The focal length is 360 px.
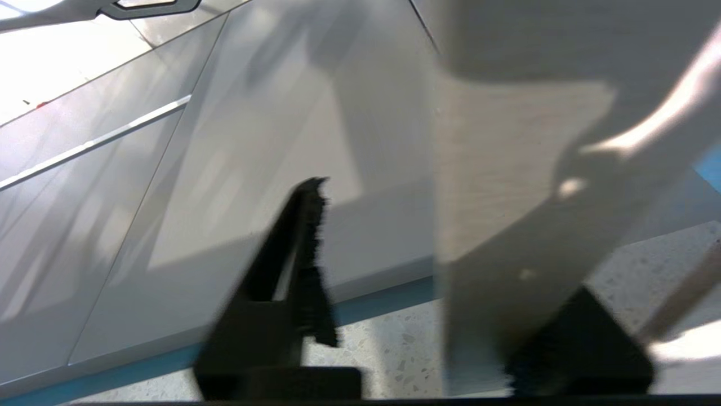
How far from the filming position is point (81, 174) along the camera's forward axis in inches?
20.20

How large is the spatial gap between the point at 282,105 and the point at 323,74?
0.189ft

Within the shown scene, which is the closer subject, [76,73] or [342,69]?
[342,69]

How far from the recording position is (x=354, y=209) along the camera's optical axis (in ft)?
0.86

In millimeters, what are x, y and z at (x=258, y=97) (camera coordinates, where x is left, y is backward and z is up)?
(128, -447, 131)

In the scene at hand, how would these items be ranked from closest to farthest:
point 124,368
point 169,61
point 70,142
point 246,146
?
point 124,368, point 246,146, point 70,142, point 169,61

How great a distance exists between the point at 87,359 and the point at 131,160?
0.952 feet

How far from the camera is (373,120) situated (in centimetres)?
32.0

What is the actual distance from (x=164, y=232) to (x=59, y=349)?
0.388ft

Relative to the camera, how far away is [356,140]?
312 mm

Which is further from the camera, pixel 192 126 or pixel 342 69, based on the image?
pixel 192 126

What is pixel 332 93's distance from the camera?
0.38 metres

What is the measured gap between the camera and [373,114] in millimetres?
326

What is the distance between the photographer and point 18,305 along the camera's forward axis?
35.7cm

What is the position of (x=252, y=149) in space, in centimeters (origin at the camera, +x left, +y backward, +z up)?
(11.2, -37.4, 5.5)

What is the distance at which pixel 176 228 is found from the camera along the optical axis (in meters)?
0.34

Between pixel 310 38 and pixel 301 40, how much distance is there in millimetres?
16

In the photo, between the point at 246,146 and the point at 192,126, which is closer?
the point at 246,146

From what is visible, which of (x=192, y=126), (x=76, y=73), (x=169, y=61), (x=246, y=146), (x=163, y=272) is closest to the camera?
(x=163, y=272)

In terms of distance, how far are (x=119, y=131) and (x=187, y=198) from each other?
1.012 ft

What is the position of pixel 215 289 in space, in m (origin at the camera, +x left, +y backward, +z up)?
(0.108, -0.267, -0.063)

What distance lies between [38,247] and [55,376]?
0.22 metres

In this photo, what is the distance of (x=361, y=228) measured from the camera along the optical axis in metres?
0.25
